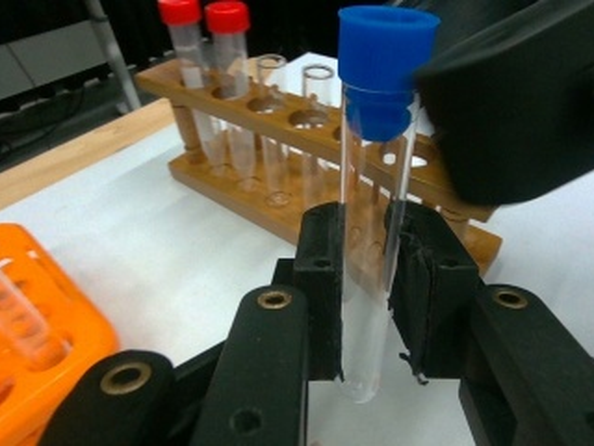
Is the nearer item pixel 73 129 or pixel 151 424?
pixel 151 424

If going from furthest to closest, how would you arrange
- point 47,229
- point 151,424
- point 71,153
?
point 71,153 > point 47,229 > point 151,424

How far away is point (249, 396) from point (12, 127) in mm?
2145

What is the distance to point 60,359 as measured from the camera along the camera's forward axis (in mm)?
165

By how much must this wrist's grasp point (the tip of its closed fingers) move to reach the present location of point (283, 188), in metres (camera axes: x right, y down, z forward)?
(-0.028, -0.031, 0.169)

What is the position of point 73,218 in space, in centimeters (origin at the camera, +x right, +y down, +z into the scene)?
(-16.3, -0.3, 30.8)

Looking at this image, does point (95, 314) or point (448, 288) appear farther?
point (95, 314)

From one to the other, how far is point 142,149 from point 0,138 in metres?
1.737

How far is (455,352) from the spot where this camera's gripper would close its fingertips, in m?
0.041

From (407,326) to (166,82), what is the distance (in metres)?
0.234

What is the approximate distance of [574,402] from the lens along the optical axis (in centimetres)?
4.6

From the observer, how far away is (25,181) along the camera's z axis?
38.7 centimetres

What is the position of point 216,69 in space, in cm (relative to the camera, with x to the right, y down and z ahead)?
(-5.3, -10.1, 27.1)

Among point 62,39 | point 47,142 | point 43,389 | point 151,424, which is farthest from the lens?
point 47,142

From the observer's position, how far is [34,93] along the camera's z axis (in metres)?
1.880

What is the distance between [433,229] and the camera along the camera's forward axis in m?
0.089

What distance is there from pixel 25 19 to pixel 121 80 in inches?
16.78

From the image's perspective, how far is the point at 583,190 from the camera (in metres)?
0.277

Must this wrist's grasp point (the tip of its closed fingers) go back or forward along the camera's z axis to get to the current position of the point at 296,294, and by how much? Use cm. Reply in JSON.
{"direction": "back", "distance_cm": 3.9}

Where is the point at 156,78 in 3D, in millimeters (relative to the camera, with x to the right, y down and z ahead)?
(-90, -93, 269)

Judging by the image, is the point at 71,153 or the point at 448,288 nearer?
the point at 448,288

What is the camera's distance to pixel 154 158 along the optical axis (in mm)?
359

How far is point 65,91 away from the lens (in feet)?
6.431

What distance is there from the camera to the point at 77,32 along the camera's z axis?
151.1 cm

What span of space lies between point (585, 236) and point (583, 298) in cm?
5.2

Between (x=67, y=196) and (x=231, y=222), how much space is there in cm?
14.0

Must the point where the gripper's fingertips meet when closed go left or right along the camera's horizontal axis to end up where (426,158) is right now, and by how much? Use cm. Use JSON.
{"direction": "right", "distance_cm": 4.0}
